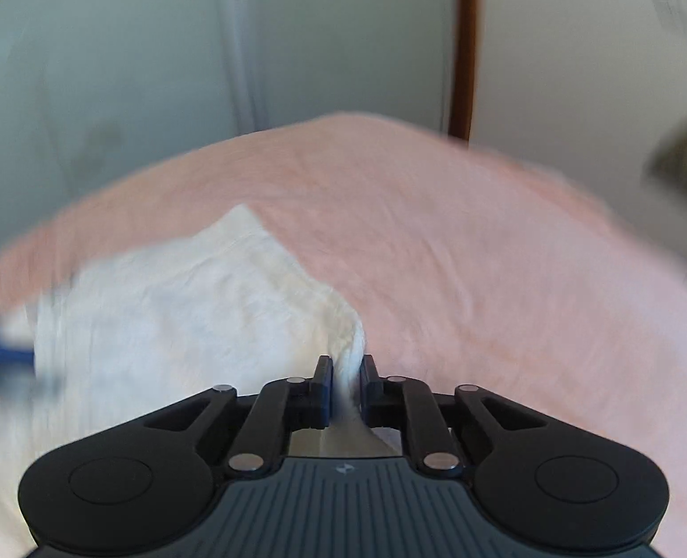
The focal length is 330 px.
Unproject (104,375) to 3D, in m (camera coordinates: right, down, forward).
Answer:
(-0.135, 0.053, 0.147)

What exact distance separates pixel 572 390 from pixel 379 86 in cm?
101.8

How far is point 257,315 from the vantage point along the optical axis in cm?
16.7

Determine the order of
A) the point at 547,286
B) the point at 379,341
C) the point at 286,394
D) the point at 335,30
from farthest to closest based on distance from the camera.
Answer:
the point at 335,30 > the point at 547,286 > the point at 379,341 > the point at 286,394

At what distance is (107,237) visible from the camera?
23.7cm

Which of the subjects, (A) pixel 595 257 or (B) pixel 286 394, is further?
(A) pixel 595 257

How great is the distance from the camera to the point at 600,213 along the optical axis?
0.886 ft

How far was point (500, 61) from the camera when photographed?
92.2 centimetres

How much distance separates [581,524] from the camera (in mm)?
31

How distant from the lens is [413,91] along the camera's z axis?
0.997m

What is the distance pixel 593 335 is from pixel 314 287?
0.588 ft

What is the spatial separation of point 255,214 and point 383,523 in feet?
0.799

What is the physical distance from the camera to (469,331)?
17.6 cm

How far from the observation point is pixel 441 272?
0.209 meters

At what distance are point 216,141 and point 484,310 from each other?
75.1 cm

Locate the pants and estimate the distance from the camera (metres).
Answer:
[179,309], 0.182 metres

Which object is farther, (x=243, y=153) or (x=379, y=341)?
(x=243, y=153)

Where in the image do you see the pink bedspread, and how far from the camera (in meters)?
[460, 256], 0.220 meters

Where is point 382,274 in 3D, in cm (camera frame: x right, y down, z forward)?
(2.4, -0.3, 20.8)
